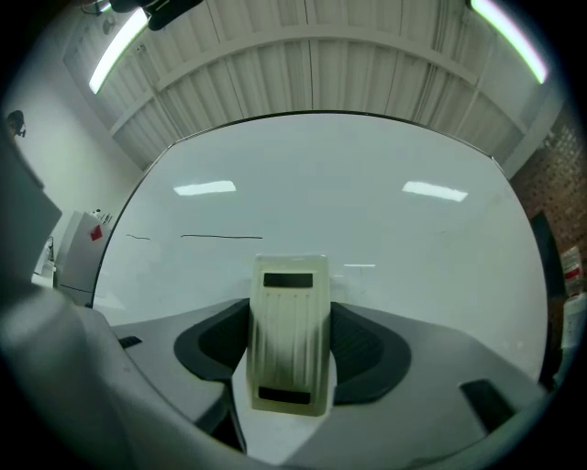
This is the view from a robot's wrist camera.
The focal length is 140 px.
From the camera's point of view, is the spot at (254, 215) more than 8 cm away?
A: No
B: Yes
B
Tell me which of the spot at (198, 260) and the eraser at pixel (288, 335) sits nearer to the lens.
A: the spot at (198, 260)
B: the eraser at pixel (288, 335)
B
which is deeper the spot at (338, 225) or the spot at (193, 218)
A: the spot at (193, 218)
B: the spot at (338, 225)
A
